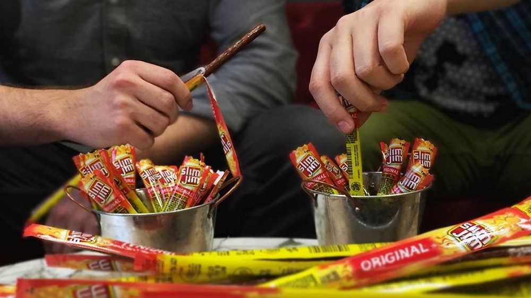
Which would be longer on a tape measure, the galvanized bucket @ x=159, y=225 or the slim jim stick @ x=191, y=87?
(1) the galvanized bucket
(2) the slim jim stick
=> 2
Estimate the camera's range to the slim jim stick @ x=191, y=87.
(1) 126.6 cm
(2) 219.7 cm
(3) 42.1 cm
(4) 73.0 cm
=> 4
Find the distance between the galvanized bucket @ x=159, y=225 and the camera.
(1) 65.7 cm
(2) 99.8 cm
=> 1
